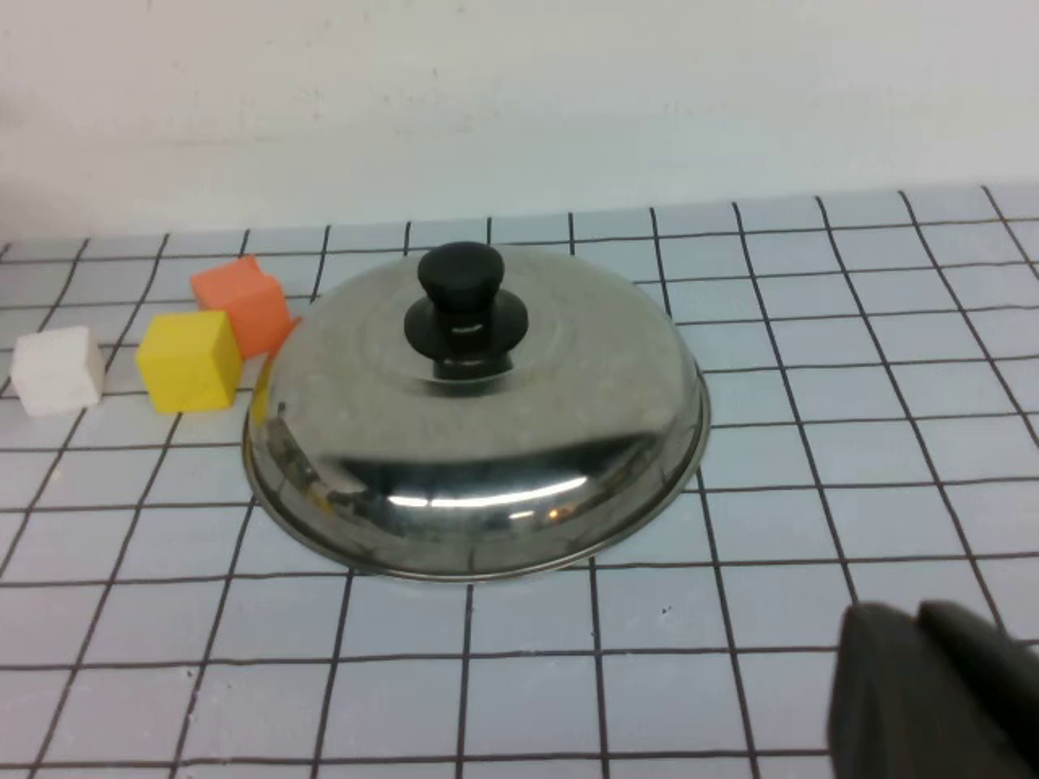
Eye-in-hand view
How long is it, the lid? -> ~223 millimeters.
For the lid, is its width over 310 millimeters? -> No.
